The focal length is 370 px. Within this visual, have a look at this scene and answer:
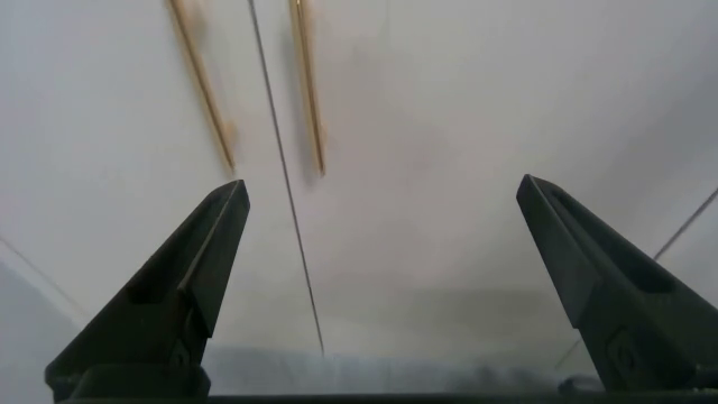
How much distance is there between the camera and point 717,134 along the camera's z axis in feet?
0.94

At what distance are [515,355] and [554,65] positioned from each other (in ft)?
1.62

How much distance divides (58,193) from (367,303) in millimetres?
385

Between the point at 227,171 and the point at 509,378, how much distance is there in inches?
27.75

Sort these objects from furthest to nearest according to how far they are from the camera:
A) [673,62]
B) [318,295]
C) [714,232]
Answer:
[318,295]
[714,232]
[673,62]

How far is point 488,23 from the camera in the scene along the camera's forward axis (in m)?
0.24

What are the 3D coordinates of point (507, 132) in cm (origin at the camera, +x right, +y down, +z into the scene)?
(12.2, -6.0, 30.0)

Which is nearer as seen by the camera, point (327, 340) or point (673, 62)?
point (673, 62)

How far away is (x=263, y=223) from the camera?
0.40m

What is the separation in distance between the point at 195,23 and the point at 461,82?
192 millimetres

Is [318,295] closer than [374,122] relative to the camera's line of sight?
No

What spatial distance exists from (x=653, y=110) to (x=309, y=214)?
0.31m

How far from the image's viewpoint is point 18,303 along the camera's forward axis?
547 millimetres

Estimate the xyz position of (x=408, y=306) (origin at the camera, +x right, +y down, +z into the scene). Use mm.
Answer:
(70, 140, 510)

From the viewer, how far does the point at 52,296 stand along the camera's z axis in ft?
1.80

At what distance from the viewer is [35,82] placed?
11.52 inches

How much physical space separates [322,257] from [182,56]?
10.16 inches

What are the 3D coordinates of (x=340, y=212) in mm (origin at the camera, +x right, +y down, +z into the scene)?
(-19, 7, 381)

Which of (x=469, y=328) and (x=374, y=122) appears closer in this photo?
(x=374, y=122)

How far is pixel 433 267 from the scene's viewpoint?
44.0cm

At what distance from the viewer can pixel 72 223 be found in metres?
0.42

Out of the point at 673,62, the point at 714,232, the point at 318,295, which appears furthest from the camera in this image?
the point at 318,295

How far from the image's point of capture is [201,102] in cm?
27.8
